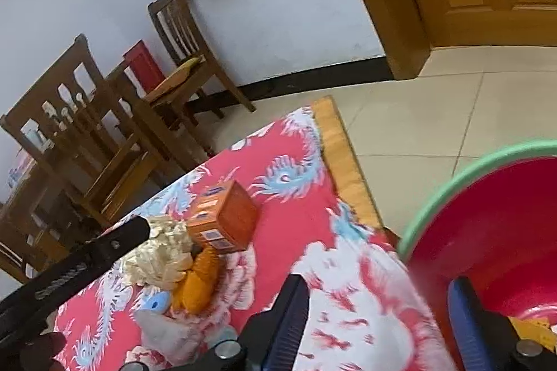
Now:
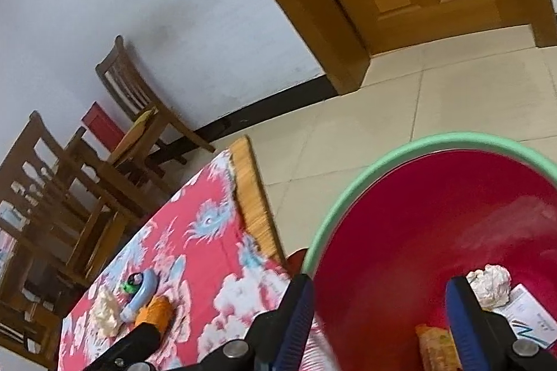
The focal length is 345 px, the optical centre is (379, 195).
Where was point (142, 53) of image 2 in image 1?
[200, 0]
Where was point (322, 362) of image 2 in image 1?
[440, 356]
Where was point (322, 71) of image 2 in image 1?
[383, 53]
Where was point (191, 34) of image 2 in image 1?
out of view
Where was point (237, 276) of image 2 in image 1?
[327, 246]
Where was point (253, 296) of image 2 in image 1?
[349, 271]
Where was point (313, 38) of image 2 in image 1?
[381, 18]
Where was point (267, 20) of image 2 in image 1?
out of view
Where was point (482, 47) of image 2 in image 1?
[546, 63]
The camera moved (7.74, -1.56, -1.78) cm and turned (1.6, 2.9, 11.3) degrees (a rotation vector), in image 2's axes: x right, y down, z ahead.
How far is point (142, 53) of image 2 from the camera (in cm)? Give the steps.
In image 1: (200, 0)
Lens distortion: too large to triangulate
Depth ≈ 143.6 cm
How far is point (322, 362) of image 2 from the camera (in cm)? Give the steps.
In image 1: (440, 356)
Lens distortion: too large to triangulate
Depth ≈ 19.1 cm
